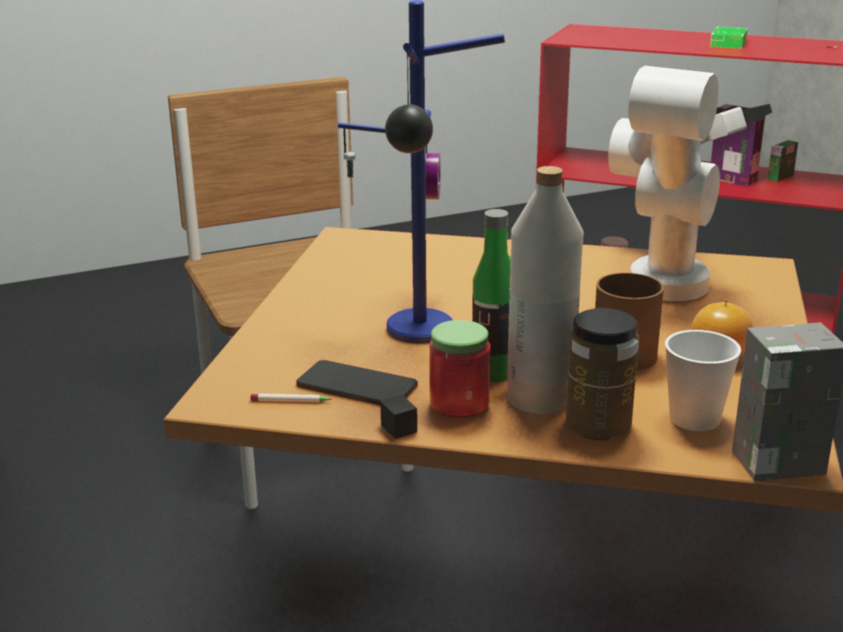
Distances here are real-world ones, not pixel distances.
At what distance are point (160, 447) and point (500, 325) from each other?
150.3 cm

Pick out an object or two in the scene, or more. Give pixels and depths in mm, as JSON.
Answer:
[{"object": "jar", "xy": [459, 369], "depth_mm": 1375}, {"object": "bolt", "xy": [350, 163], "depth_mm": 1541}]

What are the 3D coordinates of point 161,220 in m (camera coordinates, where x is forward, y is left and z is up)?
(3.793, 0.888, 0.326)

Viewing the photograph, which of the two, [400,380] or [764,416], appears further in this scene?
[400,380]

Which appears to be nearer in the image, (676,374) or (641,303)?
(676,374)

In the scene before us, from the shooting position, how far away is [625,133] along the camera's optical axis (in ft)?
6.063

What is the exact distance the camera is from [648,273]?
1742mm

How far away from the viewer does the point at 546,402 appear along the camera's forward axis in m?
1.411

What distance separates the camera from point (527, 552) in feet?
7.665

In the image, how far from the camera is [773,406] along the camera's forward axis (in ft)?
4.050

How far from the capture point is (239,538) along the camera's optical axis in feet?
7.836

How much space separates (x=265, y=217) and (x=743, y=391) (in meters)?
1.591

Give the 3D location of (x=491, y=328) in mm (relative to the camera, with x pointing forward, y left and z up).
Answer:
(1463, -92, -16)

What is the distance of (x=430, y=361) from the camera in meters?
1.403

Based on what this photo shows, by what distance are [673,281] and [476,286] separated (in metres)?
0.411

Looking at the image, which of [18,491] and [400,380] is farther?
[18,491]

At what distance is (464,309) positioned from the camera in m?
1.710

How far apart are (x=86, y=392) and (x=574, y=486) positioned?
134.1 cm
